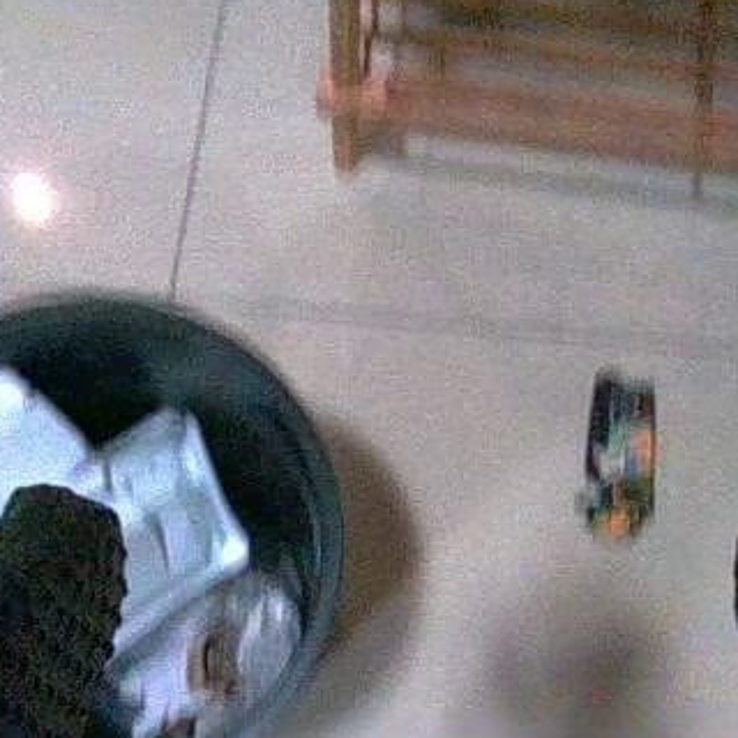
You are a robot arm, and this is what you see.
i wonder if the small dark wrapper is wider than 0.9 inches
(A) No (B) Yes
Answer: B
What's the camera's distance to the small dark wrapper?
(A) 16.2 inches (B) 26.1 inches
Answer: B
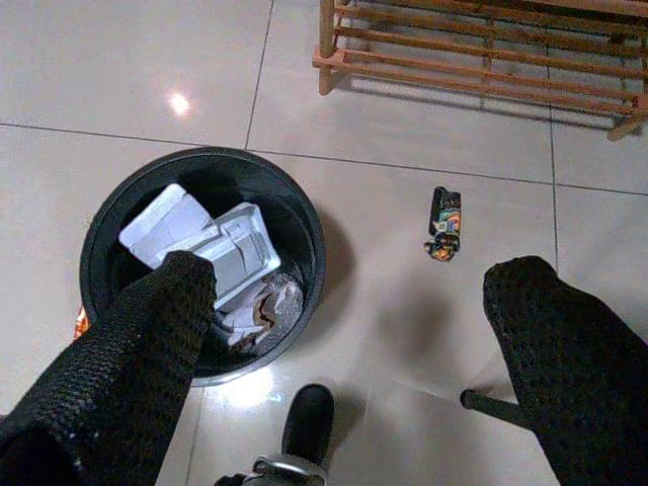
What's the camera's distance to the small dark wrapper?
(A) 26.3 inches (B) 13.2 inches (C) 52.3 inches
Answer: A
